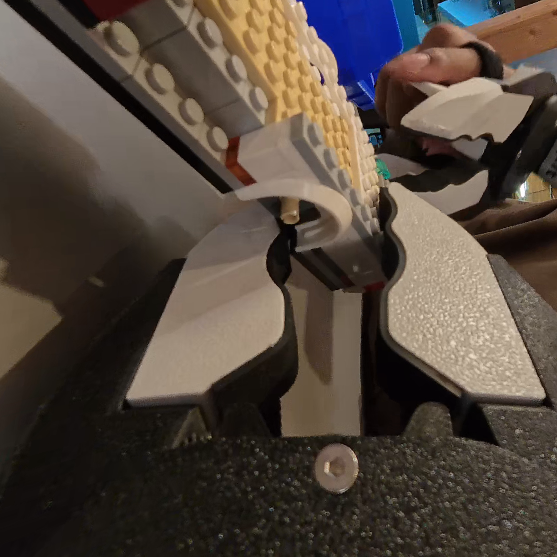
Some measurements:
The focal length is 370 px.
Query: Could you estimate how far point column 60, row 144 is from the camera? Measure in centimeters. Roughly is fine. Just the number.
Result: 11
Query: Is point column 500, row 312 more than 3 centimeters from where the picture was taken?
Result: Yes
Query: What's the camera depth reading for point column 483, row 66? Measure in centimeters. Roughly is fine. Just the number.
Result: 16
